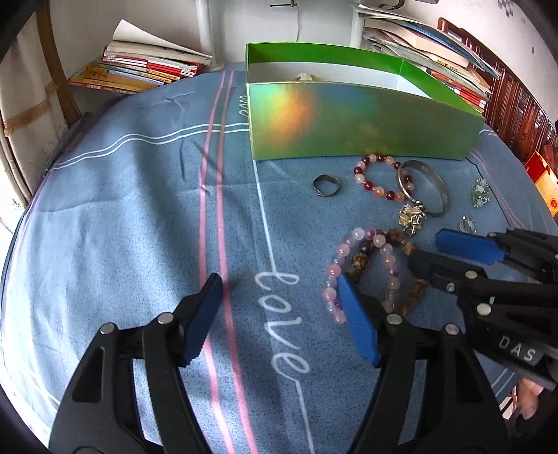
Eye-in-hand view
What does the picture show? A black robotic gripper reaches toward beaded bracelets on a table covered with a blue cloth, with an open green box behind them.
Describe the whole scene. A table is covered with a blue cloth that has pink and white stripes, and beaded bracelets, rings and other small jewelry lie on it near a black gripper. An open green box sits behind the jewelry. Stacks of books or papers are at the back on both sides.
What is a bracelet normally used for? It is worn around the wrist as jewelry.
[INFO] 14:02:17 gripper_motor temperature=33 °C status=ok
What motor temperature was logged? 33 °C
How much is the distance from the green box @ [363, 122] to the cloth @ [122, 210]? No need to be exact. 223 mm.
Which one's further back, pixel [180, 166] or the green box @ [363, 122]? Pixel [180, 166].
